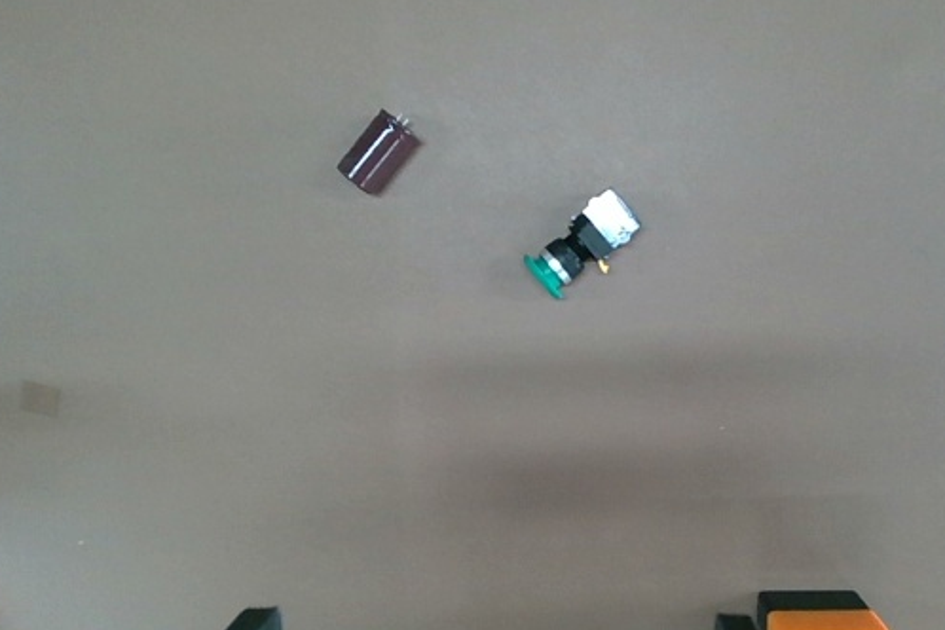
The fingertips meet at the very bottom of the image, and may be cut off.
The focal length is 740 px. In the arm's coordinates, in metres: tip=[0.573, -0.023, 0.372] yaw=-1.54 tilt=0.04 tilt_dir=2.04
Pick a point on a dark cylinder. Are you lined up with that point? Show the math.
Dark cylinder: pixel (382, 154)
Spot straight below the gripper: (552, 375)
Offset right in the image: about -0.111 m
Offset up in the image: about 0.155 m
Image right, in the arm's axes = (cos(yaw), sin(yaw)) = (cos(-1.54), sin(-1.54)) = (0.031, -1.000)
Image up, in the arm's axes = (-sin(yaw), cos(yaw)) = (1.000, 0.031)
Move = offset right * image right + offset up * image up = -0.111 * (0.031, -1.000) + 0.155 * (1.000, 0.031) = (0.152, 0.116) m
Target = tip + move = (0.573, -0.023) + (0.152, 0.116) = (0.725, 0.093) m
Length of the move = sqrt(0.152^2 + 0.116^2) = 0.191 m
Lined up (within 0.02 m)? 0.191 >= 0.02, so no
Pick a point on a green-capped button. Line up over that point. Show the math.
Green-capped button: pixel (575, 245)
Spot straight below the gripper: (552, 375)
Offset right in the image: about 0.018 m
Offset up in the image: about 0.092 m
Image right, in the arm's axes = (cos(yaw), sin(yaw)) = (cos(-1.54), sin(-1.54)) = (0.031, -1.000)
Image up, in the arm's axes = (-sin(yaw), cos(yaw)) = (1.000, 0.031)
Move = offset right * image right + offset up * image up = 0.018 * (0.031, -1.000) + 0.092 * (1.000, 0.031) = (0.093, -0.015) m
Target = tip + move = (0.573, -0.023) + (0.093, -0.015) = (0.666, -0.038) m
Length of the move = sqrt(0.093^2 + (-0.015)^2) = 0.094 m
Lined up before moving (within 0.02 m)? 0.094 >= 0.02, so no
